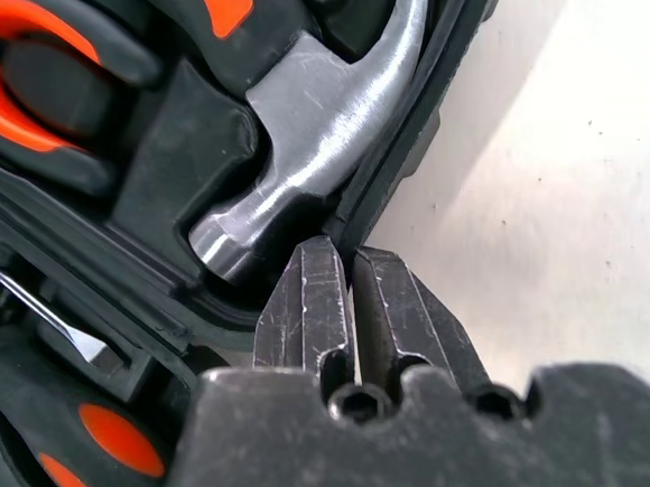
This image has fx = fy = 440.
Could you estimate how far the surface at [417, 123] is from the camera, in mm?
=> 89 mm
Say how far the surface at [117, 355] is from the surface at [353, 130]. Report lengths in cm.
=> 8.0 cm
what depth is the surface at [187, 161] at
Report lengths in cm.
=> 9.7 cm
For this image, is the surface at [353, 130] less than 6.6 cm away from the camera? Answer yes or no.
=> no
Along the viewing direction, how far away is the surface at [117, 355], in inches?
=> 4.3 in
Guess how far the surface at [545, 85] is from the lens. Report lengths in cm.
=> 11.4 cm
